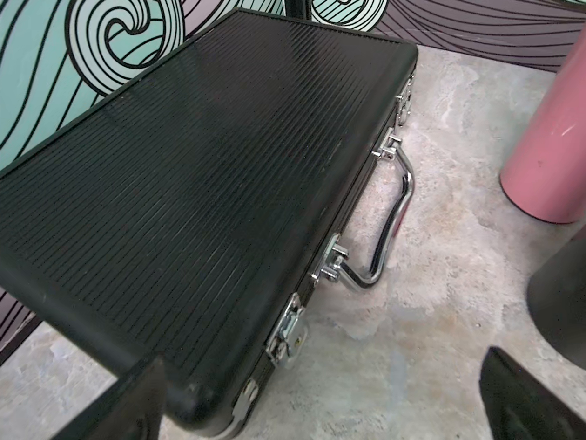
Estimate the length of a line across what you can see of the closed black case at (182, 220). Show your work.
Real span: about 28.7 cm
Edge pixels: (71, 342), (357, 31)
Span in pixels = sqrt((357 - 71)^2 + (342 - 31)^2) = 423 px
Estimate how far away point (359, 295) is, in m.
0.210
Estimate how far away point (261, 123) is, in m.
0.221
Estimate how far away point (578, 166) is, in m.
0.199
